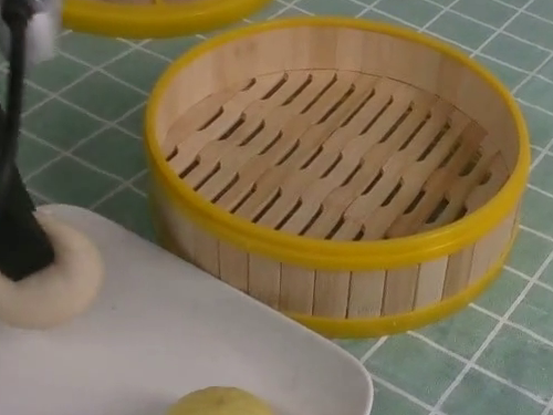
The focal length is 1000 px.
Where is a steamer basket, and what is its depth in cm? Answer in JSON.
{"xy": [338, 135], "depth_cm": 64.2}
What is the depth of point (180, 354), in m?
0.526
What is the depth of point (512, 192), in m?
0.565
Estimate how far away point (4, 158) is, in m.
0.413
